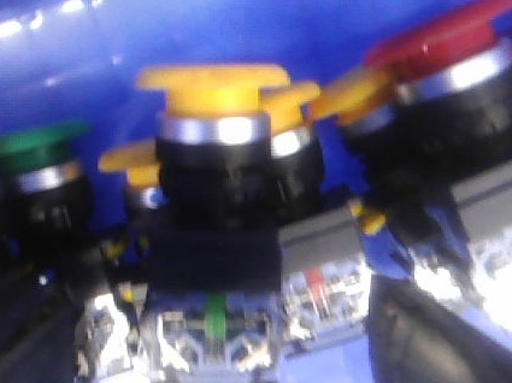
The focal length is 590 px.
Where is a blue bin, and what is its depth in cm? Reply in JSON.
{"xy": [16, 25], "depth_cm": 19.6}
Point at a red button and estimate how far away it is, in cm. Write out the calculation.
Pixel: (460, 33)
Opposite edges: (438, 17), (458, 61)
Size in the image = sqrt((458 - 438)**2 + (61 - 17)**2) = 48 px
True size ~ 1.1 cm
Distance = focal length * true size / size in the image = 590 * 1.1 / 48 = 13.5 cm
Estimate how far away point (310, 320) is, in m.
0.18
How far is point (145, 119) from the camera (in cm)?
19.6
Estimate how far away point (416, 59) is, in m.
0.14
